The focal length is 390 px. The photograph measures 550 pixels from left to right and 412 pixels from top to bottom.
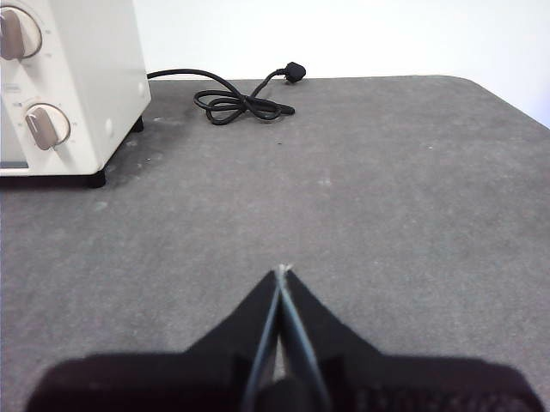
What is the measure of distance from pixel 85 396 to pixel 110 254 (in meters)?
0.287

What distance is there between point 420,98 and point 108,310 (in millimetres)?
576

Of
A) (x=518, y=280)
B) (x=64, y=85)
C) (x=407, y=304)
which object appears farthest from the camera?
(x=64, y=85)

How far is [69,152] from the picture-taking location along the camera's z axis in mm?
352

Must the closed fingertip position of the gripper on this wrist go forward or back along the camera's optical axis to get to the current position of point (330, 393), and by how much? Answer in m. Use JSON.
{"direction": "back", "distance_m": 0.069}

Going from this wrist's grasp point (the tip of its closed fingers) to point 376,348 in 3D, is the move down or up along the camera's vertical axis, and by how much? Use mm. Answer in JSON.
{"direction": "down", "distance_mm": 65}

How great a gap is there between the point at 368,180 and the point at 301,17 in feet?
1.304

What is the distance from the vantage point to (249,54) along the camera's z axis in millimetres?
709

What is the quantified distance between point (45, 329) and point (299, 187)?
0.825 feet

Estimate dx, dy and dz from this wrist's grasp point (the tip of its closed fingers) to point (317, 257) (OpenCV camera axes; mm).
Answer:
(29, 18, 181)

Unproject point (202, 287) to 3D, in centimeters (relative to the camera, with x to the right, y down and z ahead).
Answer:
(-5.9, 6.1, 28.6)

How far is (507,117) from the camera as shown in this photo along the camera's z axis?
580 mm

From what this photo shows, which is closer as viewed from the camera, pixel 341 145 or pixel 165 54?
pixel 341 145

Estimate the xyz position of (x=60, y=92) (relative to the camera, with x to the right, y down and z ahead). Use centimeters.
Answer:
(-18.3, -9.3, 32.2)

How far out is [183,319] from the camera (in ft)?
0.859

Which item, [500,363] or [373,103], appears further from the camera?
[373,103]

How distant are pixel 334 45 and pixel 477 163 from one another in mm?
371

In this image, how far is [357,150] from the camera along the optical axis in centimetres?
48.3

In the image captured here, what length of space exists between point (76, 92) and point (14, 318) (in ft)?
0.602

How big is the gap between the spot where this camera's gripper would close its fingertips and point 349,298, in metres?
0.160

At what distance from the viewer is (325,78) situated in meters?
0.740

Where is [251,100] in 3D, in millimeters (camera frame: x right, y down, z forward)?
(-45, -152, 565)

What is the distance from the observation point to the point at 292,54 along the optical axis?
0.712 metres

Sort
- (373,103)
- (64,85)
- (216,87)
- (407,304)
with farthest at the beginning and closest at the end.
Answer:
(216,87)
(373,103)
(64,85)
(407,304)

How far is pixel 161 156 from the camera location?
0.462 meters

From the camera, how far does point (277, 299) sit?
0.352 ft

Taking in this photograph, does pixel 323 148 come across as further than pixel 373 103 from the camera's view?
No
